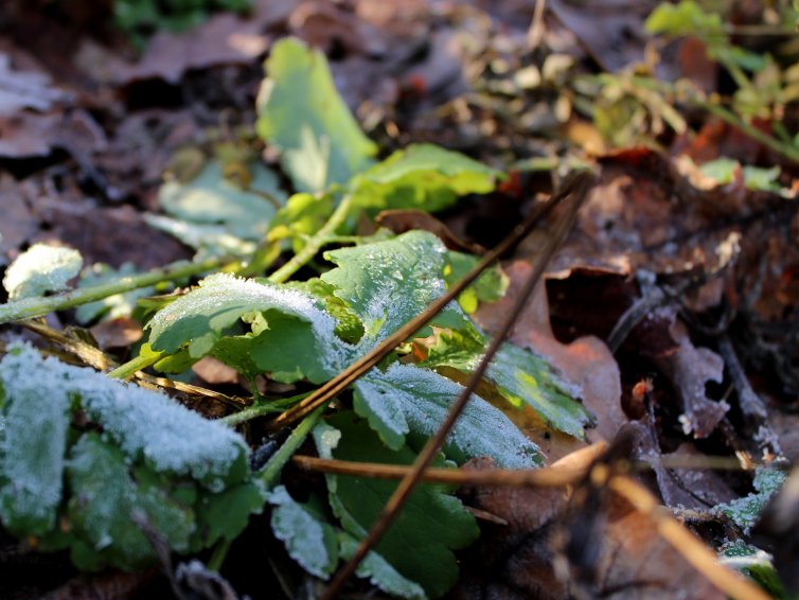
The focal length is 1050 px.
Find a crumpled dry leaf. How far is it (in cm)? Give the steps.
Pixel: (565, 358)
Endpoints: (505, 267), (626, 420)
Apparent size = sqrt((626 - 505)^2 + (420 - 267)^2) = 195 px
Physical size: about 4.6 cm
Depth = focal length * physical size / apparent size = 1050 * 4.6 / 195 = 24.8 cm
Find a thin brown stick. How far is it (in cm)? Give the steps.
Pixel: (496, 474)
Endpoints: (296, 464), (741, 468)
Apparent size = sqrt((741 - 296)^2 + (468 - 464)^2) = 445 px
Physical size: about 7.3 cm
Depth = focal length * physical size / apparent size = 1050 * 7.3 / 445 = 17.2 cm
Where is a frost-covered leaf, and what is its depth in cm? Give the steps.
Pixel: (246, 302)
Endpoints: (161, 311), (341, 342)
Apparent size = sqrt((341 - 161)^2 + (342 - 311)^2) = 183 px
Physical size: about 3.4 cm
Depth = focal length * physical size / apparent size = 1050 * 3.4 / 183 = 19.5 cm
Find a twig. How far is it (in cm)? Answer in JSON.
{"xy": [456, 408], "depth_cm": 17.1}
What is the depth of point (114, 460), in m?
0.17
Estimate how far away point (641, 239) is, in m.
0.28
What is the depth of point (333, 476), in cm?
18.7
